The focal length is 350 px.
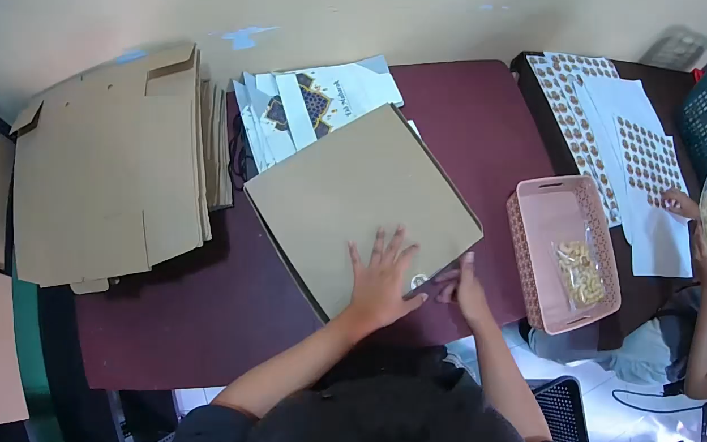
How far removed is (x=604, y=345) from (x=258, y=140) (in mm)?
952

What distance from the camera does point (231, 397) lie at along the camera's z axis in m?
0.376

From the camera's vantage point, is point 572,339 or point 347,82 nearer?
point 347,82

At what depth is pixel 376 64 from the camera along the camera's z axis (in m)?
0.748

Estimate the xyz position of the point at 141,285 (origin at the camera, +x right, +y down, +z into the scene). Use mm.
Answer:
(-459, 145, 640)

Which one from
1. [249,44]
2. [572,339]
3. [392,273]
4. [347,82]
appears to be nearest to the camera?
[392,273]

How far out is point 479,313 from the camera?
0.507 m

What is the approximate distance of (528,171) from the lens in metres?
0.740

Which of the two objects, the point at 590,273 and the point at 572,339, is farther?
the point at 572,339

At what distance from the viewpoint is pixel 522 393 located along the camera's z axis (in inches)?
16.29

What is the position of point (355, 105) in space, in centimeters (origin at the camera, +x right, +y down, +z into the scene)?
(0.3, -25.0, 72.9)

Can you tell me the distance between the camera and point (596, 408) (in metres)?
1.376

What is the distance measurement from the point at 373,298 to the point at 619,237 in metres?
0.640

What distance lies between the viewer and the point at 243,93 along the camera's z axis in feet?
2.329

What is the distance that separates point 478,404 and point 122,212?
55.9 cm

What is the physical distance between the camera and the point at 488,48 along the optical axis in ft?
2.607

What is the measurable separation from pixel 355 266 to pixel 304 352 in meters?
0.167

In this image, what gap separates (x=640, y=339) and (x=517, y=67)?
81.9cm

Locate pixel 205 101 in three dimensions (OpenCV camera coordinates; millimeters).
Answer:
(-319, -245, 657)

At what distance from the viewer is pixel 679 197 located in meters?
0.695

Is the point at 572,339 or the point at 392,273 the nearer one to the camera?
the point at 392,273

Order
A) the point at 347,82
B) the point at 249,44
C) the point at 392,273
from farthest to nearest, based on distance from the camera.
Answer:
the point at 347,82 → the point at 249,44 → the point at 392,273

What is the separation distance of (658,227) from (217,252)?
110.5 cm
